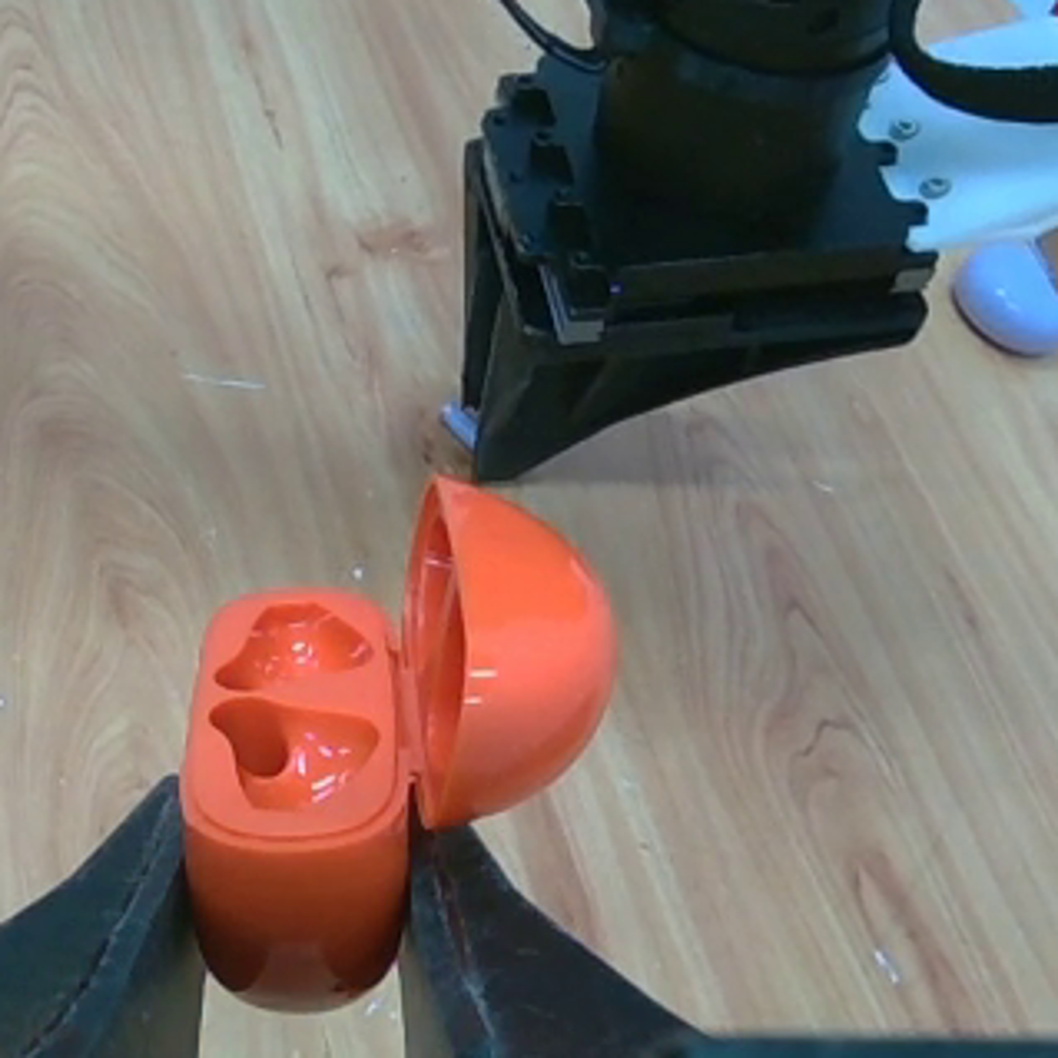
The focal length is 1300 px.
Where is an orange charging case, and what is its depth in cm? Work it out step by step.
Location: (330, 711)
Opposite edges: (197, 911), (539, 523)
Size in pixels = sqrt((539 - 197)^2 + (911 - 523)^2) = 517 px
Actual size ≈ 4.7 cm
Distance = focal length * actual size / size in pixels = 1300 * 4.7 / 517 = 11.8 cm
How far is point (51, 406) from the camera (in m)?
0.345
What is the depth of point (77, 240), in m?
0.381
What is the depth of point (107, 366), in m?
0.358
